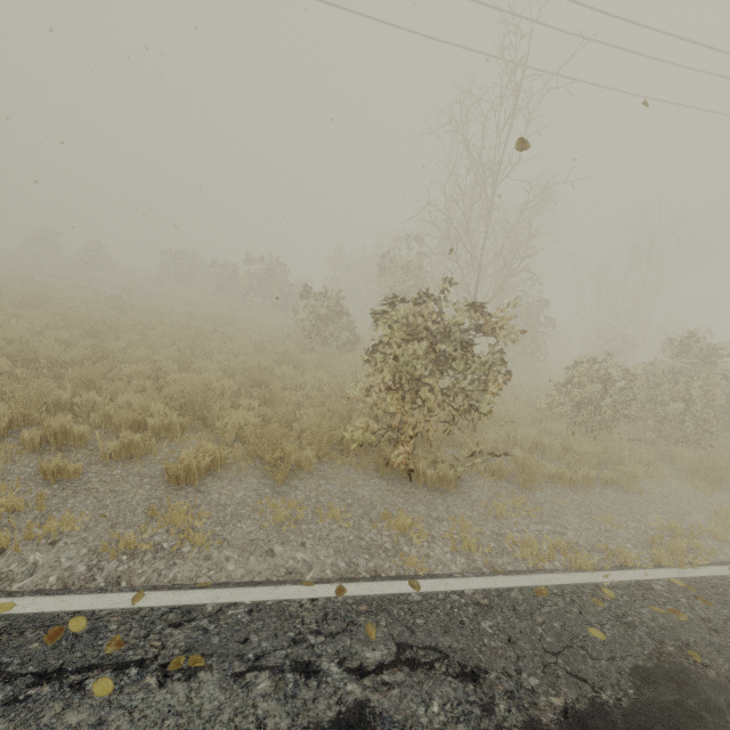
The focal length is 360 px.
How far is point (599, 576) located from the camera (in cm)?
440

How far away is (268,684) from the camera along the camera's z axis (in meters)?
2.58

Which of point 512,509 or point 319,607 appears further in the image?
point 512,509

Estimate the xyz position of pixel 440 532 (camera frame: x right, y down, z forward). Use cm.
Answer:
(103, 226, 494)

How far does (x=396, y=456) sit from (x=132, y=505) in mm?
3666

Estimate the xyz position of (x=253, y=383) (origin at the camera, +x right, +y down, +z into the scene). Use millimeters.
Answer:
(-2747, 465, 9016)

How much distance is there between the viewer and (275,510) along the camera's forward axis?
4582mm

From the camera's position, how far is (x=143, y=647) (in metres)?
2.70

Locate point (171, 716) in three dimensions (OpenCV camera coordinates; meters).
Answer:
(-1.22, 2.22, 2.30)

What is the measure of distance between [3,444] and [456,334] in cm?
707

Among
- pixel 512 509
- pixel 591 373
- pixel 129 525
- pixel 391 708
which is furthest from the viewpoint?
pixel 591 373

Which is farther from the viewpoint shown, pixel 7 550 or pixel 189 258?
pixel 189 258

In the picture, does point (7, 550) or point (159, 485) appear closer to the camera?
point (7, 550)

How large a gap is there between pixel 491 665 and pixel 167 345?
11.3m

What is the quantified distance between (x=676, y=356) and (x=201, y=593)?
1272 cm

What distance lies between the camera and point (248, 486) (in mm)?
5152

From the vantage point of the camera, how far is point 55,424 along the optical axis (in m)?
5.30

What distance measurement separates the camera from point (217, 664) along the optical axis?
2.66 metres

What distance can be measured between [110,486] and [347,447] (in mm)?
3551

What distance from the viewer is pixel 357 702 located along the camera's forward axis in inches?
101

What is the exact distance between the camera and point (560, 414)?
11.0 meters

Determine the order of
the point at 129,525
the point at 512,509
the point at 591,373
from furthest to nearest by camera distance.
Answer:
the point at 591,373 → the point at 512,509 → the point at 129,525

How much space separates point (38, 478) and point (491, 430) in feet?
24.8
